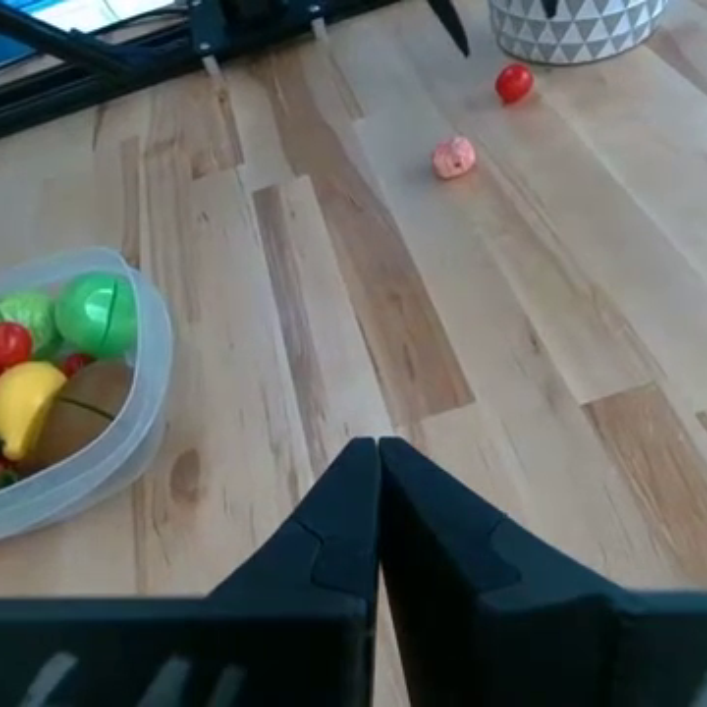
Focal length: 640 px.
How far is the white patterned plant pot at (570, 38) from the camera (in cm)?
46.6
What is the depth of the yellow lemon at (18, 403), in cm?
32.0
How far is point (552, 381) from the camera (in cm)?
31.8
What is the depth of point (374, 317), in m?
0.371
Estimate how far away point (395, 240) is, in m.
0.408
